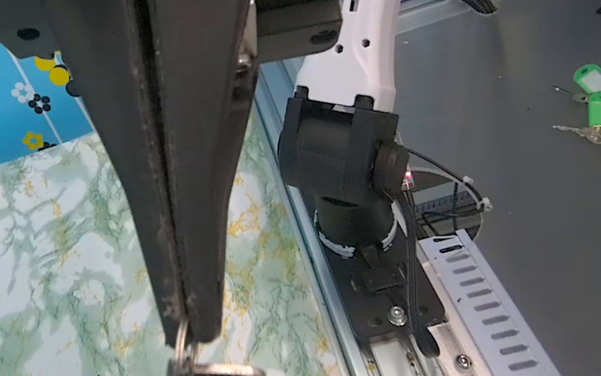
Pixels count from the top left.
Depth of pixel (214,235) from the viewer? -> about 10.8 cm
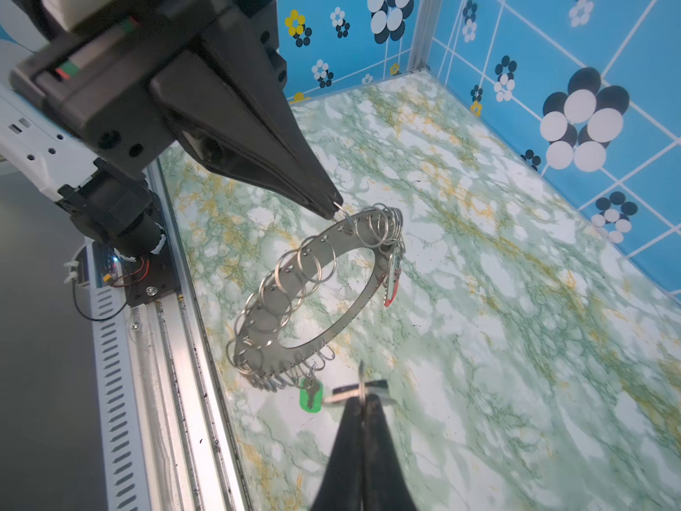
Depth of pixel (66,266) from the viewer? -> about 47.6 cm
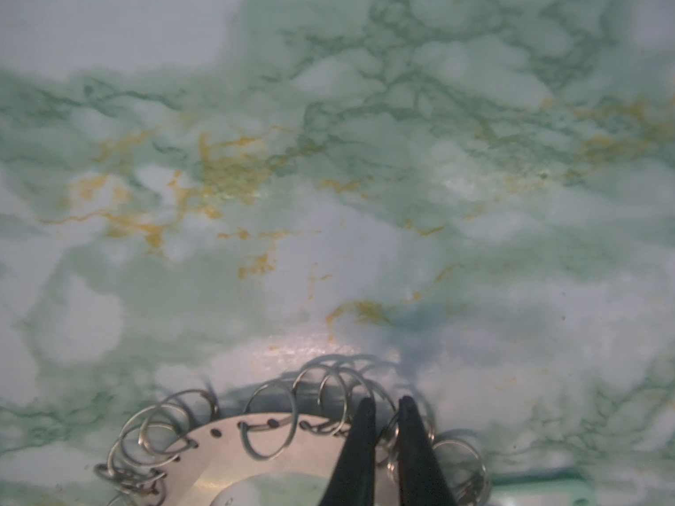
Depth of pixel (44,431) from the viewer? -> about 14.5 cm
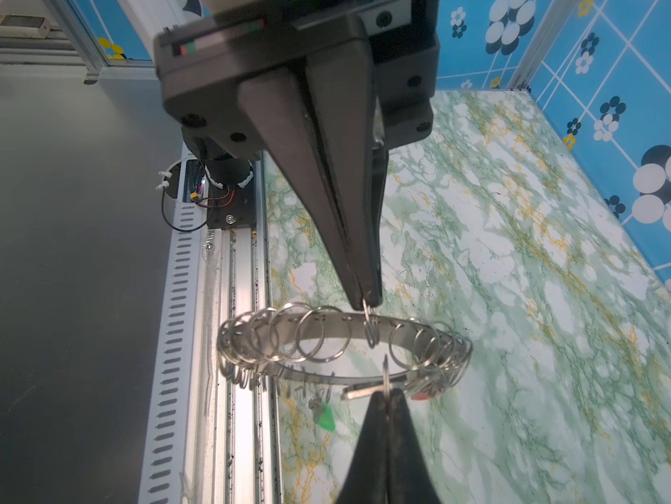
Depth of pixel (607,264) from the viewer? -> about 45.5 cm
